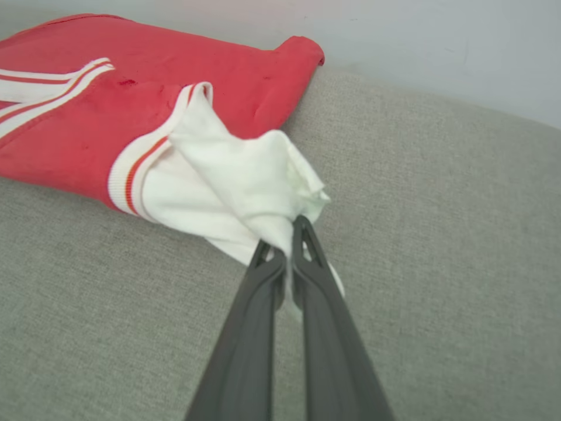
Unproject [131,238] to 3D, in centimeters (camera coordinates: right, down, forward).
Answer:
(-9.4, 1.8, 18.0)

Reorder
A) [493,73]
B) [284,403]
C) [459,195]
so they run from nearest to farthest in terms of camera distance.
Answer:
1. [284,403]
2. [459,195]
3. [493,73]

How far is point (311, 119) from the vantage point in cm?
24.3

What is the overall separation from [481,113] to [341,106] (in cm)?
14.5

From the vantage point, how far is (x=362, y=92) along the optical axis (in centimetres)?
27.3

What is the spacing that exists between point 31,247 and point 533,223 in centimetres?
34.8

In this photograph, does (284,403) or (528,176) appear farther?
(528,176)

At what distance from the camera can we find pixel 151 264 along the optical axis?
0.568ft

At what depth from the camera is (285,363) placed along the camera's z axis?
0.151 m

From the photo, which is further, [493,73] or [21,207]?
[493,73]

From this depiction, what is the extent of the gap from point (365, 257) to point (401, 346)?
5.4 centimetres

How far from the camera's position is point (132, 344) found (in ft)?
0.500

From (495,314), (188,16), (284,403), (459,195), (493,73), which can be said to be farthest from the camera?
(188,16)

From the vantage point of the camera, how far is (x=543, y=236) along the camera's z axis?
0.653ft

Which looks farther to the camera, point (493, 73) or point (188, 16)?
point (188, 16)

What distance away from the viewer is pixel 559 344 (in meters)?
0.163

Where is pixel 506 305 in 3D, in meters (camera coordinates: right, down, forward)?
(0.143, 0.060, 0.173)

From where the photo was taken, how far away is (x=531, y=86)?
1.227 feet

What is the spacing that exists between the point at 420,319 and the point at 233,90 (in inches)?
8.76

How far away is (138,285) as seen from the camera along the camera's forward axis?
16.7cm

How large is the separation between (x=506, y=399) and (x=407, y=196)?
0.133 m

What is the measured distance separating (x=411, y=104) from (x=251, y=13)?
0.973 feet

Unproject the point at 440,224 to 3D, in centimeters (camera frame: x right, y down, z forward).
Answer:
(11.2, 1.0, 19.7)
